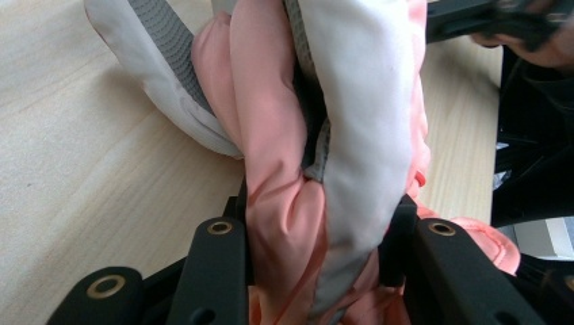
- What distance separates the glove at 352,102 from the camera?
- 2.3 inches.
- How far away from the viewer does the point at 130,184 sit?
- 4.3 inches.
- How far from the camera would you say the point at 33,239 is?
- 3.6 inches.
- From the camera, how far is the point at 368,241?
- 2.7 inches.
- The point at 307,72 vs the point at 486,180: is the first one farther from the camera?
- No.
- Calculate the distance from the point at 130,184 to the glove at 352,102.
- 3.5 inches.
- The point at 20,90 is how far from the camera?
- 3.9 inches.
